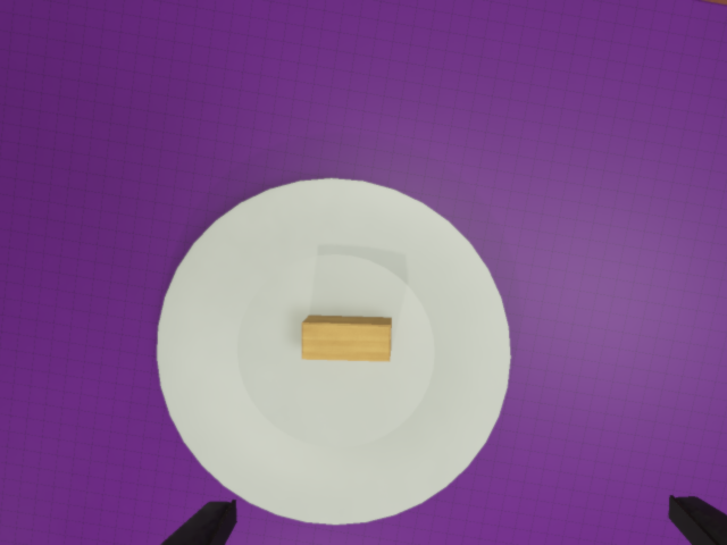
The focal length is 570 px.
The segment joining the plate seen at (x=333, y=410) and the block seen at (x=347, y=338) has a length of 71 millimetres.
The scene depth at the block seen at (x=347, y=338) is 397 millimetres.
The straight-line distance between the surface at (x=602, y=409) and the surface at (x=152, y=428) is 346 millimetres.
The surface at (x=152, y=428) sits 452 millimetres from the camera.
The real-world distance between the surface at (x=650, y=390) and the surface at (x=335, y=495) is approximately 252 millimetres.
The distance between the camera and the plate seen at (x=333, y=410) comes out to 436 millimetres.
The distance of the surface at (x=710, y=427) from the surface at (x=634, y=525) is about 96 millimetres.
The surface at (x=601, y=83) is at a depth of 399 millimetres.
